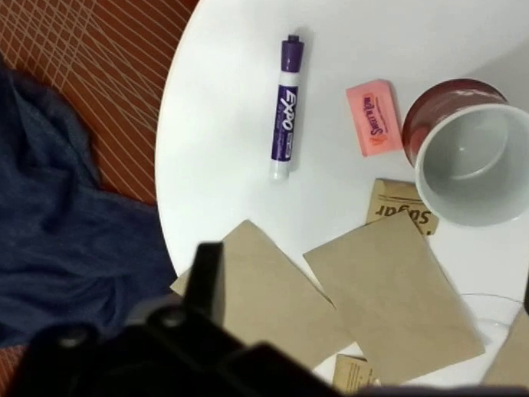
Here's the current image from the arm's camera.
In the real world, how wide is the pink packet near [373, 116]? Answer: I'd estimate 1.4 inches.
